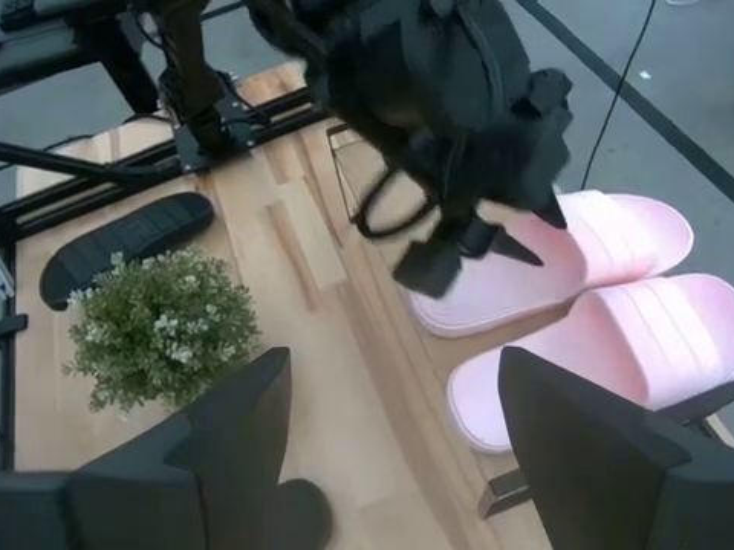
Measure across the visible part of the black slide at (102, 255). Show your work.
Physical size: about 25.2 cm
Endpoints: (39, 291), (205, 199)
Size in the image = sqrt((205 - 39)^2 + (291 - 199)^2) = 190 px
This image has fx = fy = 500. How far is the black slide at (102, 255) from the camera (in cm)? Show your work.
Depth = focal length * physical size / size in the image = 500 * 25.2 / 190 = 66.3 cm
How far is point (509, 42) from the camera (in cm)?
24.5
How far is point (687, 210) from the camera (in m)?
1.595
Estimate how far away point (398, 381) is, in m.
0.582
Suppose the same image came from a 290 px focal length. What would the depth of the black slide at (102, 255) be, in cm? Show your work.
Depth = focal length * physical size / size in the image = 290 * 25.2 / 190 = 38.5 cm
